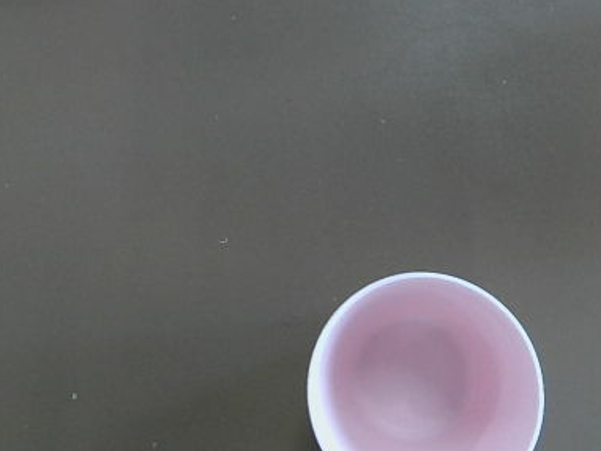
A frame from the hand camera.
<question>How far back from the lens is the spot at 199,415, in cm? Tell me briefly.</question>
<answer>The spot at 199,415 sits about 32.4 cm away.</answer>
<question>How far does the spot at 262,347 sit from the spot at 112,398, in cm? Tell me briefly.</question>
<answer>approx 7.0 cm</answer>
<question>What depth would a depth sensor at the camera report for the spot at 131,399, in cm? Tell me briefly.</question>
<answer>About 32.8 cm.</answer>
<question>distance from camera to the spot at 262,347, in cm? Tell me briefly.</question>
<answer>Estimated at 32.6 cm.</answer>
